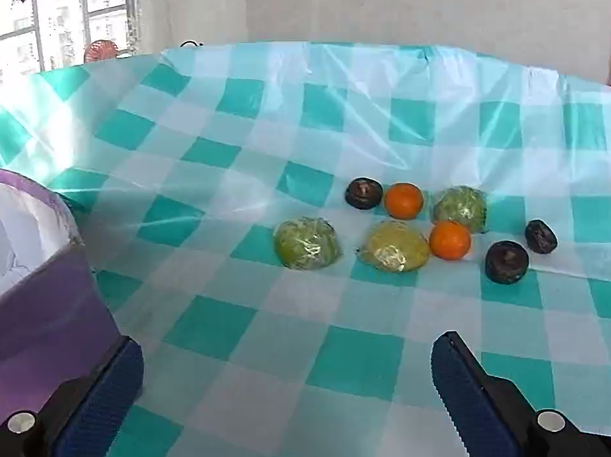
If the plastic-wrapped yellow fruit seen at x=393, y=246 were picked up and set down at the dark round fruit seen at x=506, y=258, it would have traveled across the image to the right.
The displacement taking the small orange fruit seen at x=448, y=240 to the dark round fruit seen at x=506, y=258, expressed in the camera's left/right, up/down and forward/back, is 4.5 centimeters to the right, 1.5 centimeters down and 2.7 centimeters back.
